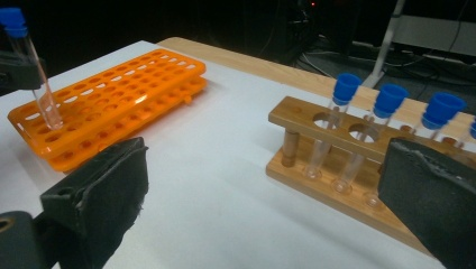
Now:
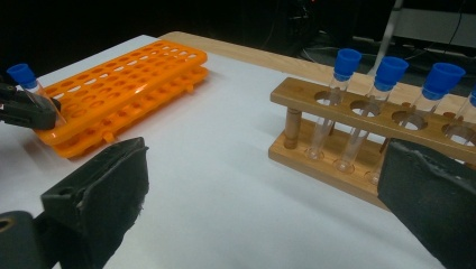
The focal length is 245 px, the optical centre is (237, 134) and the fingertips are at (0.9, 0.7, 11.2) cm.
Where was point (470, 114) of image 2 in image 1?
[469, 144]
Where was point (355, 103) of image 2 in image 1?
[354, 126]
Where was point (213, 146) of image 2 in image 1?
[210, 161]
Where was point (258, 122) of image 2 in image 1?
[256, 137]
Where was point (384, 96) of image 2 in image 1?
[383, 122]
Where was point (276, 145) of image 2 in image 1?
[274, 162]
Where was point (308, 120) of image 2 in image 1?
[306, 137]
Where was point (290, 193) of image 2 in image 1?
[287, 212]
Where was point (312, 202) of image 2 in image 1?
[309, 223]
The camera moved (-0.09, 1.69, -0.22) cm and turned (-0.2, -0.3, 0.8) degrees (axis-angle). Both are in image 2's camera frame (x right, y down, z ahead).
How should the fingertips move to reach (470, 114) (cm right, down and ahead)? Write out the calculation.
Match in image 1: (469, 144)
Lens distortion: small
Corrected for the turn = (469, 144) rotated by (0.2, 0.3, -0.8) degrees = (472, 140)
Disparity in y = 140 - 114 = 26 px
Pixels from centre = 140 - 134 = 6 px
Depth = (focal length * move down - pixels from centre * move ahead) / disparity = (245 * 1.69 - 6 * (-0.22)) / 26 = (414.05 - (-1.32)) / 26 = 415.37 / 26 = 16.0 cm
Right of the camera = (x - centre x) * depth / focal length = (470 - 237) * 16.0 / 245 = 15.2 cm
Down from the camera = (y - centre y) * depth / focal length = (114 - 134) * 16.0 / 245 = -1.3 cm
From the fingertips = (right, down, depth) - fingertips = (15.2, -1.3, 16.0) - (0.9, 0.7, 11.2) = (14.3, -2.0, 4.8) cm
Between the fingers? no
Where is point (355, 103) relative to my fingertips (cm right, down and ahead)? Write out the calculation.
Match in image 1: (354, 126)
Lens distortion: small
Corrected for the turn = (354, 126) rotated by (0.2, 0.3, -0.8) degrees = (355, 123)
Disparity in y = 123 - 103 = 20 px
Pixels from centre = 123 - 134 = -11 px
Depth = (focal length * move down - pixels from centre * move ahead) / disparity = (245 * 1.69 - (-11) * (-0.22)) / 20 = (414.05 - 2.42) / 20 = 411.63 / 20 = 20.6 cm
Right of the camera = (x - centre x) * depth / focal length = (355 - 237) * 20.6 / 245 = 9.9 cm
Down from the camera = (y - centre y) * depth / focal length = (103 - 134) * 20.6 / 245 = -2.6 cm
From the fingertips = (right, down, depth) - fingertips = (9.9, -2.6, 20.6) - (0.9, 0.7, 11.2) = (9.0, -3.3, 9.4) cm
Between the fingers? no
